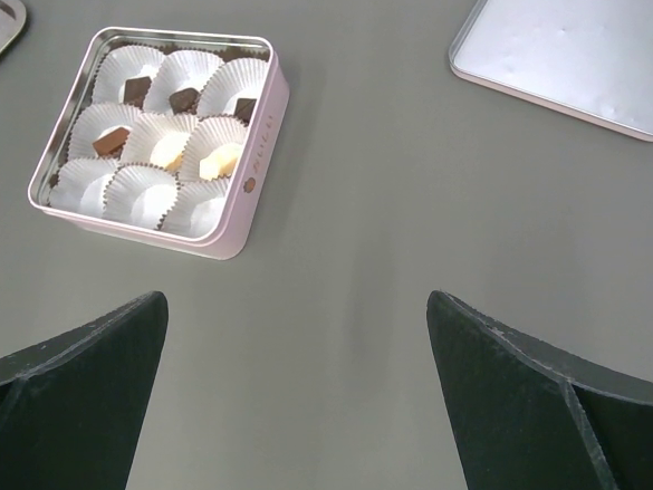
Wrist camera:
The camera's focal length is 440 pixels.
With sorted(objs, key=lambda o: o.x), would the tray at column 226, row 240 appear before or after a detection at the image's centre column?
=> before
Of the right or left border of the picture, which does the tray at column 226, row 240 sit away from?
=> right
